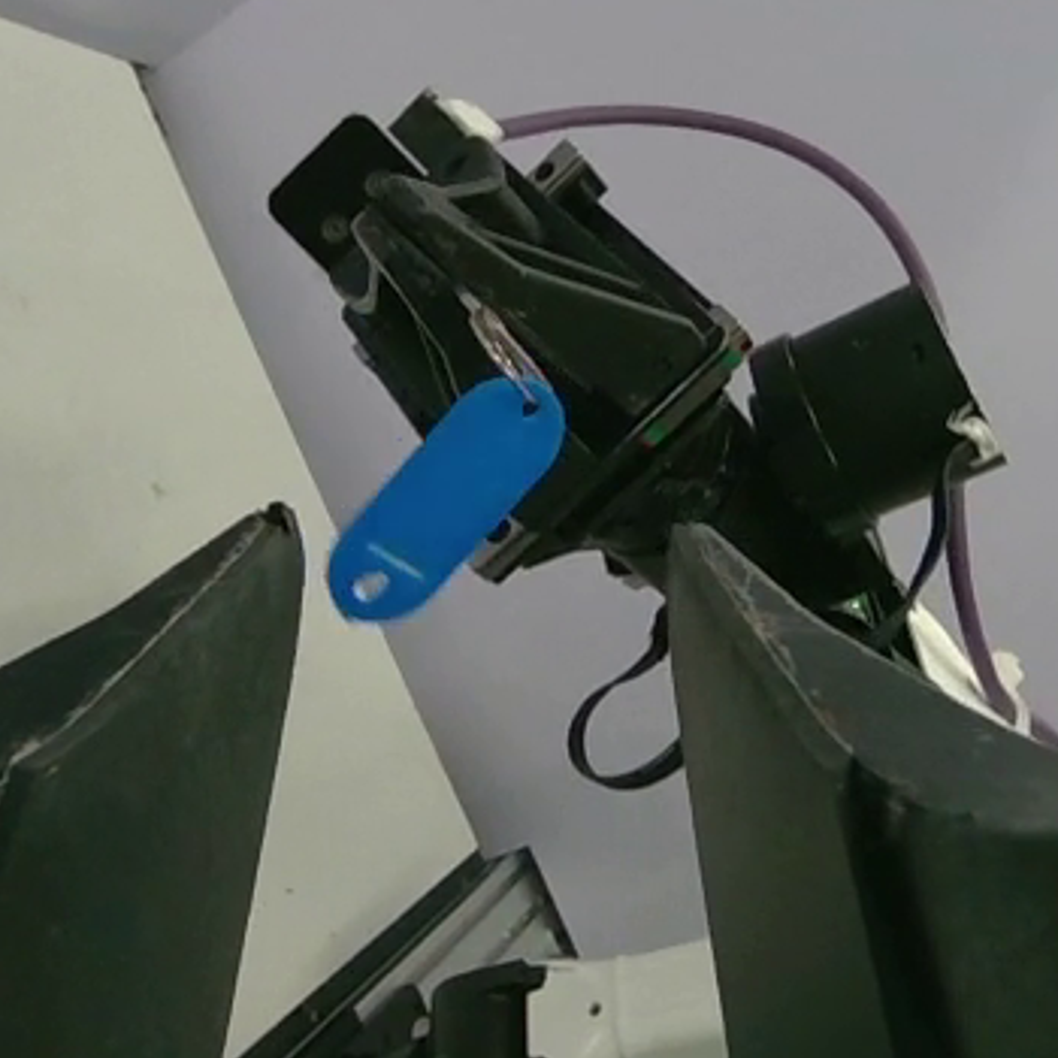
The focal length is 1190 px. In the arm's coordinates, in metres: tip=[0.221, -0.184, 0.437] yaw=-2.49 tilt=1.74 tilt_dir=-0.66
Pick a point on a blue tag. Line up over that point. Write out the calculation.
Blue tag: at (494, 445)
Where the gripper would land: left of the picture
Gap right in the picture ~ 0.003 m
Gap up in the picture ~ 0.025 m
Picture right, in the arm's axes = (cos(yaw), sin(yaw)) = (cos(-2.49), sin(-2.49)) = (-0.795, -0.606)
Picture up, in the arm's axes = (-sin(yaw), cos(yaw)) = (0.606, -0.795)
Move = gap right * picture right + gap up * picture up = 0.003 * (-0.795, -0.606) + 0.025 * (0.606, -0.795) = (0.013, -0.022) m
Goal = tip + move = (0.221, -0.184) + (0.013, -0.022) = (0.234, -0.206) m
Length of the move = sqrt(0.013**2 + (-0.022)**2) = 0.026 m
Lined up before moving (within 0.02 m)? 0.026 >= 0.02, so no
